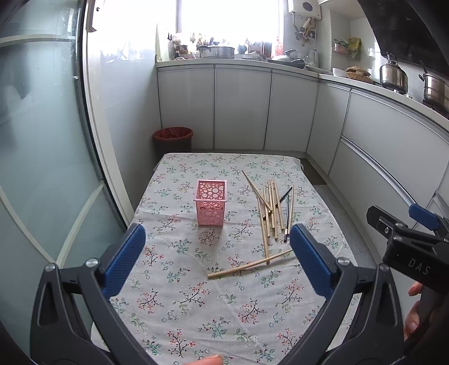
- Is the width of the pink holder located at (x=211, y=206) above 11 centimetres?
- No.
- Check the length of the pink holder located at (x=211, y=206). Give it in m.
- Around 0.122 metres.
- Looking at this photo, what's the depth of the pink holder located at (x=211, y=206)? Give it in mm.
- Around 398 millimetres.
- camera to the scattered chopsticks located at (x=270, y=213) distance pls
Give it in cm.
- Around 47.3 centimetres.
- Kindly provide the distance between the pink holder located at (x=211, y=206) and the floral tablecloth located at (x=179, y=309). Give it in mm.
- Around 242 millimetres.
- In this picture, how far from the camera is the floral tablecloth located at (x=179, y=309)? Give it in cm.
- Around 25.3 centimetres.
